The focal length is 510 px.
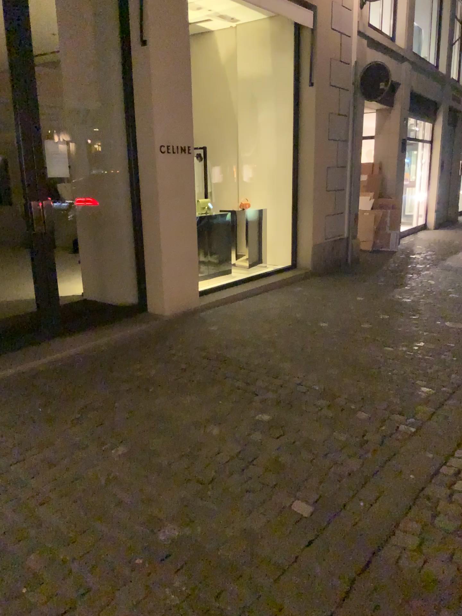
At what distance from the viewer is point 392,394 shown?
3.55 meters

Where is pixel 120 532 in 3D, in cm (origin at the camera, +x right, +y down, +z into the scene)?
(-47, 99, 218)

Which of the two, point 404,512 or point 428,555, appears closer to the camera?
point 428,555

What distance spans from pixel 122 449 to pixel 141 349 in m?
1.63

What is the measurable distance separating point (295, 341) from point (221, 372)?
968mm

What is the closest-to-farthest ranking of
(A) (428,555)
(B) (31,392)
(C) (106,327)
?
1. (A) (428,555)
2. (B) (31,392)
3. (C) (106,327)

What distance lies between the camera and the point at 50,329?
14.5ft

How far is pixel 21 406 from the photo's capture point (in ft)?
10.9

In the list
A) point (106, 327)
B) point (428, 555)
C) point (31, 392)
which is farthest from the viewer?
point (106, 327)

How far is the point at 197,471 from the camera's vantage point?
2.63 m

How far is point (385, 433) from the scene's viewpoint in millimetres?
3029

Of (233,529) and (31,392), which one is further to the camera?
(31,392)

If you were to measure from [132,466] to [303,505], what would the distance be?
2.96 ft

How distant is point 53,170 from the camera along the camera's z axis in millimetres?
4387

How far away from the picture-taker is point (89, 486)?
8.18 ft

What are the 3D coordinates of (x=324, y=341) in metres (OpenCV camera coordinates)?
(0.86, 0.37, 4.61)

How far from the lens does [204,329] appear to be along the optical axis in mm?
4934

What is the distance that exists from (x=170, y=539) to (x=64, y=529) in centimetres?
46

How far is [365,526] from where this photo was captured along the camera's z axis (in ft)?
7.27

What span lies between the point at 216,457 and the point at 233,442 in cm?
18

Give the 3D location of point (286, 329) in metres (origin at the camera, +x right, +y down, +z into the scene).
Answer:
(0.55, 0.28, 4.94)

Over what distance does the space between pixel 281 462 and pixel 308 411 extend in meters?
0.64

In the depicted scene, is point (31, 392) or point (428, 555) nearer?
point (428, 555)
